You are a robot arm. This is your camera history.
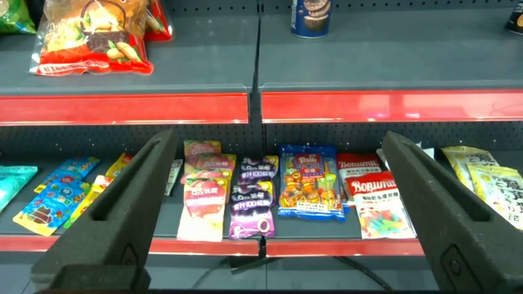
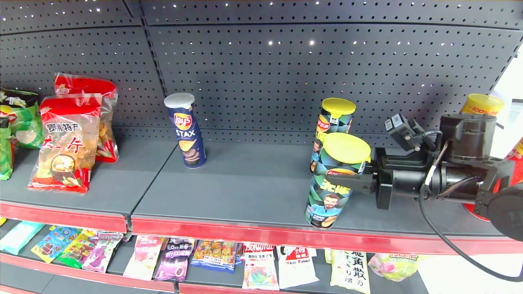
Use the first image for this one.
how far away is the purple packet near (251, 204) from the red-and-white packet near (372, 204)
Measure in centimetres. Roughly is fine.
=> Approx. 29cm.
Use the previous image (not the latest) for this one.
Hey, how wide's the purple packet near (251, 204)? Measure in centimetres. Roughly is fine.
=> Approx. 9cm.
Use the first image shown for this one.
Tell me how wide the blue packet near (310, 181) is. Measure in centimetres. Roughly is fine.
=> Approx. 15cm.
